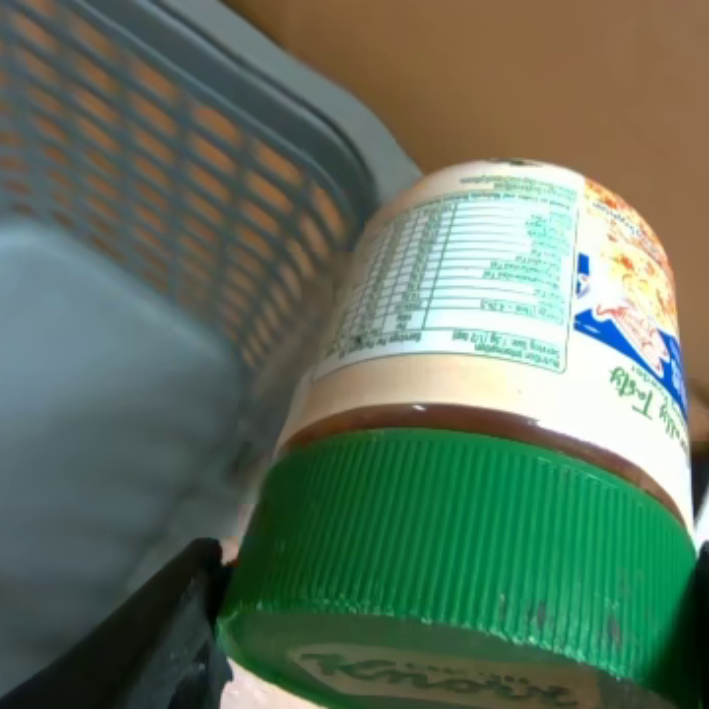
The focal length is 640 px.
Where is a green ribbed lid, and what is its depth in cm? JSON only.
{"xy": [463, 572], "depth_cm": 7.0}
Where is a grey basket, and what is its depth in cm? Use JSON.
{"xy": [93, 180], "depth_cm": 39.9}
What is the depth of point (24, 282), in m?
0.457
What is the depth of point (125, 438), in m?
0.442
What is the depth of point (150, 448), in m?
0.446
